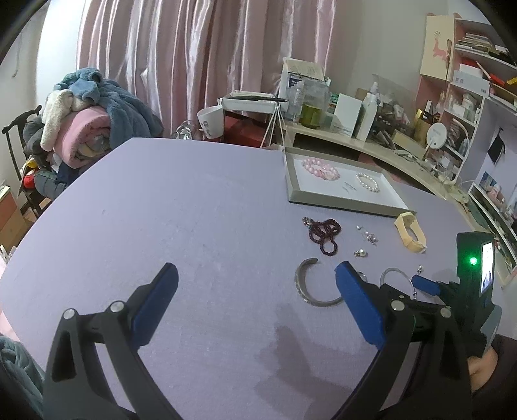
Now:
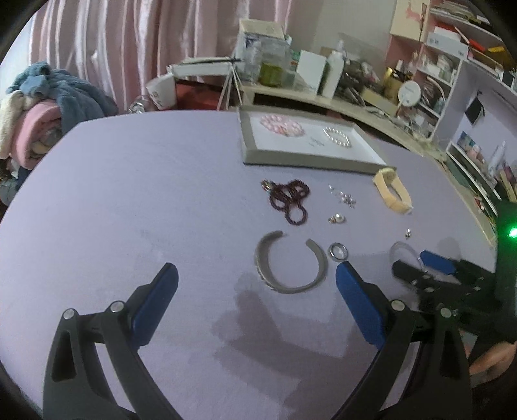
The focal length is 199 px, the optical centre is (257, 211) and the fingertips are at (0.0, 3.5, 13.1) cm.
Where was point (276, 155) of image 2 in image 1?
[315, 197]
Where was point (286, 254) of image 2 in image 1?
[319, 276]
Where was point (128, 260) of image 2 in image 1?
[189, 268]
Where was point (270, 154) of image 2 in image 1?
[311, 195]
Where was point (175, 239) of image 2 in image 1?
[232, 256]
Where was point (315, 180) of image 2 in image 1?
[346, 220]
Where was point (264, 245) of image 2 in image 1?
[302, 268]
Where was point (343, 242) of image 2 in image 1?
[364, 271]
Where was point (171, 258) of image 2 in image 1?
[228, 269]
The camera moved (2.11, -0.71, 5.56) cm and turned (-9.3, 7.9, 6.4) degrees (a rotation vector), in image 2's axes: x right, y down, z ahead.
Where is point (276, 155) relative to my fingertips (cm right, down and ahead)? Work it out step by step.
Same point in image 1: (315, 197)
Lens distortion: small
Corrected for the turn = (315, 197) rotated by (9.3, -7.9, -6.4) degrees = (284, 160)
Parallax in x = 284 - 276 = 8 px, too small to triangulate
Depth by eye: about 26.7 cm
Right of the camera: about 2.5 cm
Down from the camera: about -7.7 cm
From the fingertips = (right, down, depth) - fingertips = (2.5, -7.7, 26.7) - (0.0, 3.5, 13.1) = (2.5, -11.2, 13.6) cm
Would the fingertips close on that exact spot? no
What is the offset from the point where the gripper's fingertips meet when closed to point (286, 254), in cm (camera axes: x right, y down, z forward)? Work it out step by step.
Same point in image 1: (319, 276)
Lens distortion: too large to triangulate
Depth by eye: about 19.1 cm
Right of the camera = (x - centre x) * depth / focal length = (286 - 257) * 19.1 / 199 = 2.8 cm
Down from the camera = (y - centre y) * depth / focal length = (254 - 211) * 19.1 / 199 = 4.1 cm
From the fingertips = (right, down, depth) - fingertips = (2.8, 4.1, 19.1) - (0.0, 3.5, 13.1) = (2.8, 0.6, 6.0) cm
Would the fingertips close on that exact spot? no
